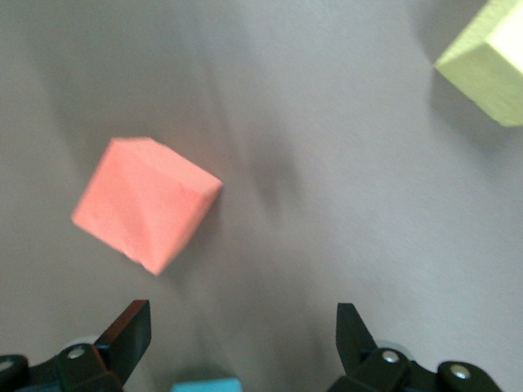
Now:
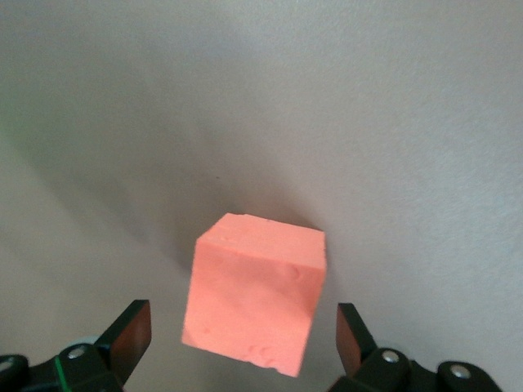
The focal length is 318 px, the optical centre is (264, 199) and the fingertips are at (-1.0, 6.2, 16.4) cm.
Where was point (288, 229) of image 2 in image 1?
[193, 167]
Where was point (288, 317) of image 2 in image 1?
[166, 224]
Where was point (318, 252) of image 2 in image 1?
[206, 186]
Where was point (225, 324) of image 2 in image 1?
[113, 216]
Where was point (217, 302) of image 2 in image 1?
[112, 196]
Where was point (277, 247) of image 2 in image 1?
[175, 172]
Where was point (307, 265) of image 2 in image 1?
[191, 187]
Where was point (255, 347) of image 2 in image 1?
[131, 241]
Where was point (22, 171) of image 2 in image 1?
out of view
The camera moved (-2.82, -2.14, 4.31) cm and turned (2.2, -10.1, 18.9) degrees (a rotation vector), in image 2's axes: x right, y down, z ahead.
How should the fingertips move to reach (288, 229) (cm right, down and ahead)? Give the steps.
Match in image 1: (193, 167)
Lens distortion: small
Corrected for the turn = (193, 167) rotated by (-2.2, 10.1, -18.9) degrees = (245, 195)
Shift in x = 245 − 288 = -43 px
Pixels from centre = 245 − 264 = -19 px
Depth = (focal length × move right − pixels from centre × move ahead) ÷ shift = (318 × (-2.82) − (-19) × 4.31) ÷ (-43) = (-896.76 − (-81.89)) ÷ (-43) = -814.87 ÷ (-43) = 19.0 cm
Right of the camera = (x − centre x) × depth ÷ focal length = (288 − 264) × 19.0 ÷ 318 = 1.4 cm
Down from the camera = (y − centre y) × depth ÷ focal length = (229 − 199) × 19.0 ÷ 318 = 1.8 cm
Offset = (right, down, depth) − fingertips = (1.4, 1.8, 19.0) − (-1.0, 6.2, 16.4) = (2.4, -4.4, 2.6) cm
Is that point where the fingertips would close? no
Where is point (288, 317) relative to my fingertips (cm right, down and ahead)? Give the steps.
Match in image 1: (166, 224)
Lens distortion: small
Corrected for the turn = (166, 224) rotated by (-2.2, 10.1, -18.9) degrees = (238, 256)
Shift in y = 256 − 317 = -61 px
Pixels from centre = 256 − 199 = 57 px
Depth = (focal length × move down − pixels from centre × move ahead) ÷ shift = (318 × (-2.14) − 57 × 4.31) ÷ (-61) = (-680.52 − 245.67) ÷ (-61) = -926.19 ÷ (-61) = 15.2 cm
Right of the camera = (x − centre x) × depth ÷ focal length = (288 − 264) × 15.2 ÷ 318 = 1.1 cm
Down from the camera = (y − centre y) × depth ÷ focal length = (317 − 199) × 15.2 ÷ 318 = 5.6 cm
Offset = (right, down, depth) − fingertips = (1.1, 5.6, 15.2) − (-1.0, 6.2, 16.4) = (2.1, -0.6, -1.2) cm
Is that point where the fingertips would close? maybe
